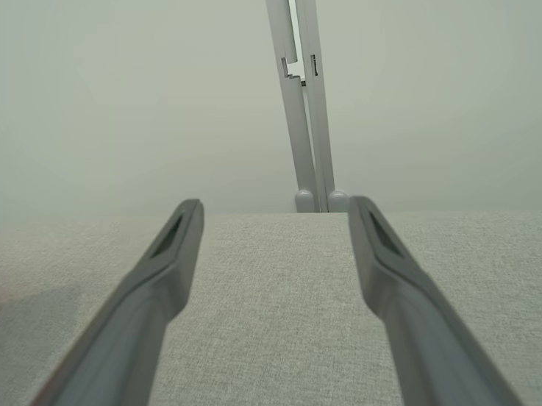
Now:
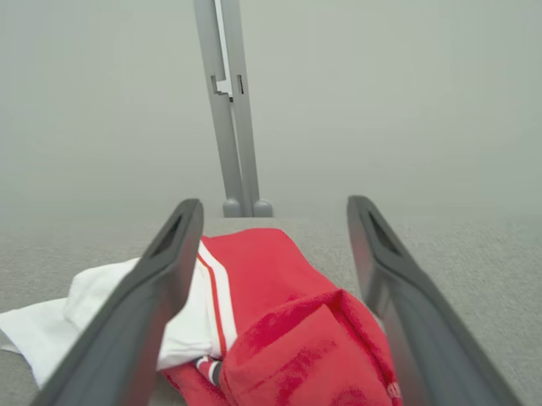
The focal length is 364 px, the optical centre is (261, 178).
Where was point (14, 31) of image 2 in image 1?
[84, 27]
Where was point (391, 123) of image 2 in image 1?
[492, 101]
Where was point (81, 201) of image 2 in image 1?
[153, 194]
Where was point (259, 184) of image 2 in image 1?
[334, 173]
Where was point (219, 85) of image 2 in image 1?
[290, 68]
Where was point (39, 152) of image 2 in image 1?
[112, 146]
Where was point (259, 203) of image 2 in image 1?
[334, 193]
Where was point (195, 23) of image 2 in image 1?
[263, 2]
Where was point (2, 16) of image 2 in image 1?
[72, 12]
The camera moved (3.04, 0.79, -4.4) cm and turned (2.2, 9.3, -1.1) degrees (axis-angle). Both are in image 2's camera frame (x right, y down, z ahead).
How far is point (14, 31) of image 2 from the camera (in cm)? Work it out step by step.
In image 1: (84, 27)
Lens distortion: small
Corrected for the turn = (84, 27) rotated by (-2.2, -9.3, 1.1) degrees = (11, 25)
Parallax in y = 25 - 31 = -6 px, too small to triangulate
Depth by eye ≈ 70.2 cm
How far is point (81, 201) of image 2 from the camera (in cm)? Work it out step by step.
In image 1: (153, 194)
Lens distortion: small
Corrected for the turn = (153, 194) rotated by (-2.2, -9.3, 1.1) degrees = (84, 207)
Parallax in y = 207 - 201 = 6 px, too small to triangulate
Depth by eye ≈ 84.3 cm
